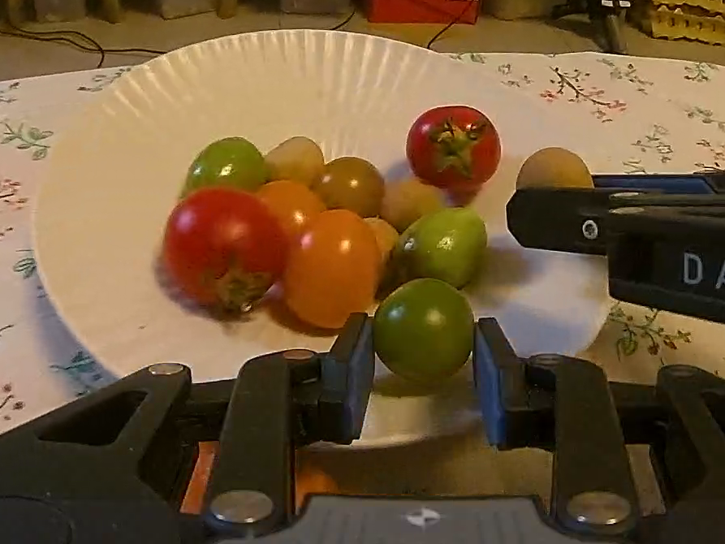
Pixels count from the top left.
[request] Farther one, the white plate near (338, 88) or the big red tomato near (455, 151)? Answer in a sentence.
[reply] Between the white plate near (338, 88) and the big red tomato near (455, 151), the more distant from the lens is the white plate.
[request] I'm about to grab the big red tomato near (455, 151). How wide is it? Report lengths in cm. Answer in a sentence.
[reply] The physical width of the big red tomato near (455, 151) comes out to 3.6 centimeters.
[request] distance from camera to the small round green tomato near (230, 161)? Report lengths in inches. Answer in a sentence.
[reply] The z-distance from the camera to the small round green tomato near (230, 161) is 8.5 inches.
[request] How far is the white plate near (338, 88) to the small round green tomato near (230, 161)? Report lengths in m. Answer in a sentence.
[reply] The vector from the white plate near (338, 88) to the small round green tomato near (230, 161) has a length of 0.081 meters.
